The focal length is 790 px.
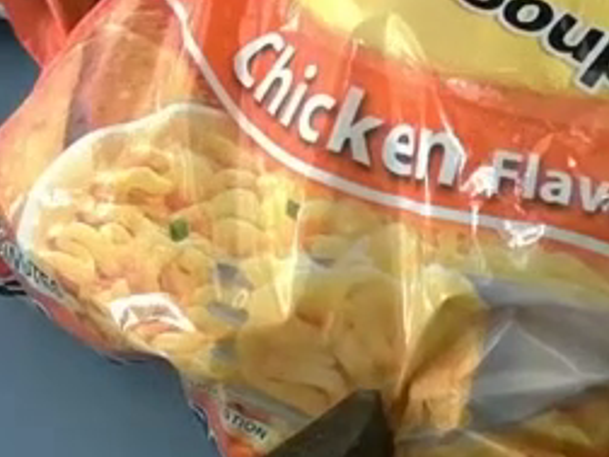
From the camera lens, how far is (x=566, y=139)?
9.5cm

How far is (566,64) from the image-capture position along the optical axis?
99 mm

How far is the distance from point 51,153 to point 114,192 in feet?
0.054

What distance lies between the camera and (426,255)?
0.316 ft

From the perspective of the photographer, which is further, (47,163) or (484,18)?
(47,163)

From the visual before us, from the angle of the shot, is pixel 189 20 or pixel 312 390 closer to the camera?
pixel 312 390

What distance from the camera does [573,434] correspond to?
0.089 m

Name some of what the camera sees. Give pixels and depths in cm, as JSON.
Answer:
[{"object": "orange-and-yellow packet", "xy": [441, 233], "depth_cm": 9.7}]

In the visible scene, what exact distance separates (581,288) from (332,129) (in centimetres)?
3.9

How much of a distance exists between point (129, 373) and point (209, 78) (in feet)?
0.191

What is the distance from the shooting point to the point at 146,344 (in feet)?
0.362

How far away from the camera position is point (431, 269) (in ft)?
0.312

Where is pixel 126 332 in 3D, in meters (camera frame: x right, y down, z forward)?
(-0.024, 0.015, 0.113)

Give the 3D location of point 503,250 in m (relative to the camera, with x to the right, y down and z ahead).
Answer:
(0.024, 0.003, 0.093)

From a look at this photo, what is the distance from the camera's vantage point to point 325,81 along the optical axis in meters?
0.109

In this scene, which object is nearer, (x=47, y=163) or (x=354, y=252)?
(x=354, y=252)

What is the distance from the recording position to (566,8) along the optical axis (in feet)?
0.340
